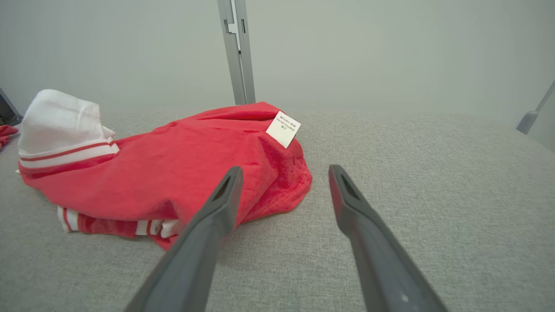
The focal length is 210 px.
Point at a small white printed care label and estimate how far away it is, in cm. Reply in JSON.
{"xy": [282, 130], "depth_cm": 20.9}
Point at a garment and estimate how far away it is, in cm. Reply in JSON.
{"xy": [143, 177], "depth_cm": 16.8}
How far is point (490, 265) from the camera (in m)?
0.16
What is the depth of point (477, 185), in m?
0.23
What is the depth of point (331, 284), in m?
0.15
